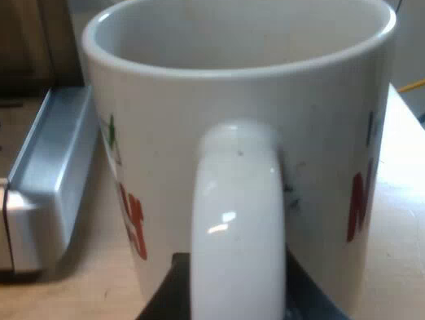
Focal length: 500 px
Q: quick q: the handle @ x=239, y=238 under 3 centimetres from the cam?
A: no
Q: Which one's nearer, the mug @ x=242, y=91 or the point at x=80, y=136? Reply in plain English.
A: In the depth comparison of the mug @ x=242, y=91 and the point at x=80, y=136, the closer one is the mug @ x=242, y=91.
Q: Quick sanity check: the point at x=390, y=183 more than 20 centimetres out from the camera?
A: yes
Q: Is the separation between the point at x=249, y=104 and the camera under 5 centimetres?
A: no
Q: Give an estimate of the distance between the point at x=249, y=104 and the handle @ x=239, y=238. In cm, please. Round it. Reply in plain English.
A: Between the point at x=249, y=104 and the handle @ x=239, y=238, the distance is 3 centimetres.
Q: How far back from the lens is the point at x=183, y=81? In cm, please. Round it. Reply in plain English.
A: Along the camera's viewing axis, the point at x=183, y=81 is 11 centimetres out.
